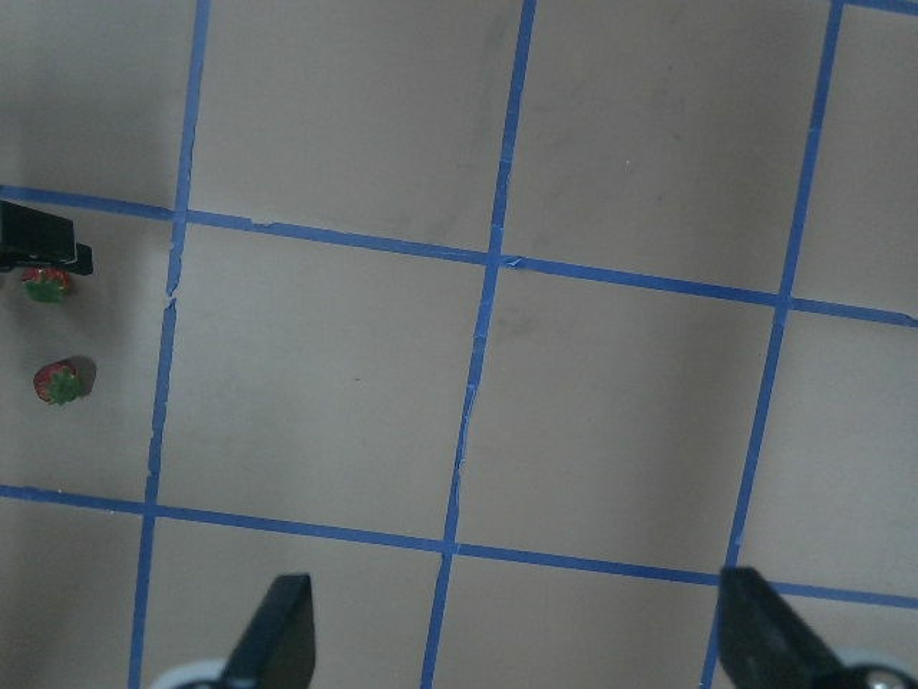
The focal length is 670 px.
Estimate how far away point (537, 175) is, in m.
0.518
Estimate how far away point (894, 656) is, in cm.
58.1
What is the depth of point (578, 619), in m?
0.566
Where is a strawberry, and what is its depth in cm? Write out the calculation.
Location: (59, 386)
Edges: (50, 365), (65, 402)
Size in the image = √((65 - 50)² + (402 - 365)²) = 40 px
Real size ≈ 3.1 cm
Depth = focal length · real size / size in the image = 670 · 3.1 / 40 = 51.9 cm
